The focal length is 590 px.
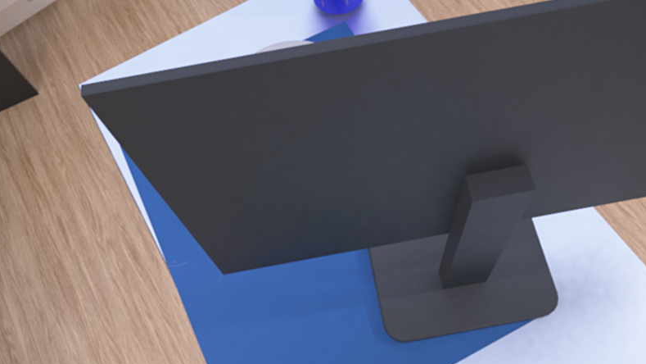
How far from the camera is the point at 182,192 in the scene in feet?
1.52

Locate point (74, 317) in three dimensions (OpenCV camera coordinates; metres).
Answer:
(-0.630, 0.343, 1.515)

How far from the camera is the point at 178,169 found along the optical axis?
43.1 cm

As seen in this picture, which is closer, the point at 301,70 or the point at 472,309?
the point at 301,70

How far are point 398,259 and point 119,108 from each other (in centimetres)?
48.6

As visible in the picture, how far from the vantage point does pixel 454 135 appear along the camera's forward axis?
451 millimetres

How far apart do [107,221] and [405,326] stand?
1.13 metres

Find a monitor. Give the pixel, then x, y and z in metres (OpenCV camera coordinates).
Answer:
[427,145], at (0.081, -0.028, 0.458)

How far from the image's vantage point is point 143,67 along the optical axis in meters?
0.96

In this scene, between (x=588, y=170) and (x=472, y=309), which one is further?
(x=472, y=309)

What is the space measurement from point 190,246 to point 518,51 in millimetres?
563

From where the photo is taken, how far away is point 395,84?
0.38m

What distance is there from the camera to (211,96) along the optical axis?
0.36 m

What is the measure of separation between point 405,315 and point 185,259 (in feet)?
0.99

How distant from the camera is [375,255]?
772 millimetres

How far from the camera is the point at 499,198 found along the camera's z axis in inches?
19.96

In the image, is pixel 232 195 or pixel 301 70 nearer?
pixel 301 70

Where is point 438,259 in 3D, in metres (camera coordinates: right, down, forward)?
(0.149, 0.100, 0.762)
